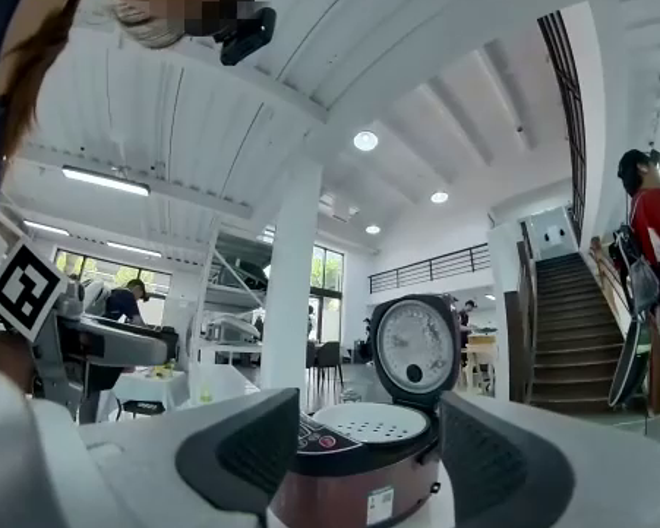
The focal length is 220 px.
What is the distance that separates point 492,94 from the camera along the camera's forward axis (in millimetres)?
3395

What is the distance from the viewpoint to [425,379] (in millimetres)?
443

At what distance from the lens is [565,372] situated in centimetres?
138.1

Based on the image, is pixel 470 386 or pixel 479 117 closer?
pixel 470 386

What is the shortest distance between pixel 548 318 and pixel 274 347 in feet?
12.36

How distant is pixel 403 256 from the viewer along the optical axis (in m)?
7.50

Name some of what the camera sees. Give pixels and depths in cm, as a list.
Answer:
- rice cooker (350, 477): 20.7 cm

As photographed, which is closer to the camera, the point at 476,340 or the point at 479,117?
the point at 476,340

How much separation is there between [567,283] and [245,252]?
5152 mm

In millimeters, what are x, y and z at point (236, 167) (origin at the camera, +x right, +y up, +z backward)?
(-1087, 1101, -2400)

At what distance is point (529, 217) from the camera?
446.3 cm

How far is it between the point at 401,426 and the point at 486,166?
744.3 cm

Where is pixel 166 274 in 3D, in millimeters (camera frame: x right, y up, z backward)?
(-4347, -208, -5296)

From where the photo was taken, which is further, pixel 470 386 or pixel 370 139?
pixel 370 139

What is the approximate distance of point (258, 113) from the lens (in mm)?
1741

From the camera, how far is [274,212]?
9.346ft

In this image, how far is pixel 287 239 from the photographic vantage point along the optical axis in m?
1.66

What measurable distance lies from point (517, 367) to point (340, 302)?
6.43 metres
